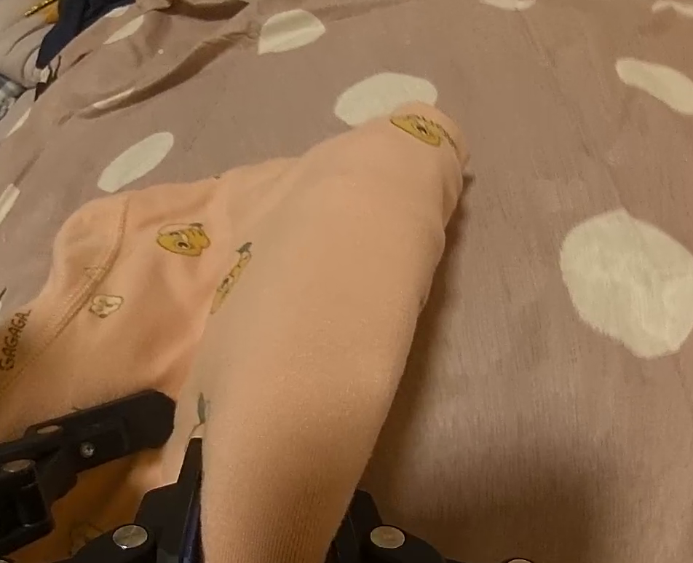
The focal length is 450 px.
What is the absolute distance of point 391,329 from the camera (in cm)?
10.4

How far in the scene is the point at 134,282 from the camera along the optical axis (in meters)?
0.156

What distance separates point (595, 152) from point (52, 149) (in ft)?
1.555

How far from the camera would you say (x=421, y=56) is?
0.966ft

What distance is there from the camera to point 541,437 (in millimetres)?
123

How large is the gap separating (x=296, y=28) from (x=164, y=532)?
0.423 meters

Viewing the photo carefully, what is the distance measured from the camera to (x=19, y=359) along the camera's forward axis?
125 millimetres

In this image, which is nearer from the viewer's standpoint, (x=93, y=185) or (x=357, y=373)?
(x=357, y=373)

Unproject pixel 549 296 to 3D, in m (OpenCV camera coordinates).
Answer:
(0.075, 0.003, 0.153)

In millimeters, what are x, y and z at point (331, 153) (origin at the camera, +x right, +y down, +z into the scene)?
(-4, -42, 145)

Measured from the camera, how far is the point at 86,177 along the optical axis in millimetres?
312

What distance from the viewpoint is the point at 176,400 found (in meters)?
0.144

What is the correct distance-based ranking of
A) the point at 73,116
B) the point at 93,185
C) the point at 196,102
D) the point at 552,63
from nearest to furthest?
the point at 552,63 → the point at 93,185 → the point at 196,102 → the point at 73,116

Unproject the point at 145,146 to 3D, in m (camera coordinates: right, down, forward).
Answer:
(-0.151, -0.109, 0.314)

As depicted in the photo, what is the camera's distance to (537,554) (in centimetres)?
10.2

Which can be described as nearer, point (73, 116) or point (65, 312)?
point (65, 312)

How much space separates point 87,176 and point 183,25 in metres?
0.310

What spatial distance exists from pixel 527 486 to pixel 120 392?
135 millimetres

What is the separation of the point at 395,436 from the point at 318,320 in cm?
5.7

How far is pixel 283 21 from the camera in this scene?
0.378 meters

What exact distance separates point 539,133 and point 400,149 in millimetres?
117

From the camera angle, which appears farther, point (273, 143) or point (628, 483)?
point (273, 143)

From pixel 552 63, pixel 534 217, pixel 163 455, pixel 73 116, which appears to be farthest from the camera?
pixel 73 116
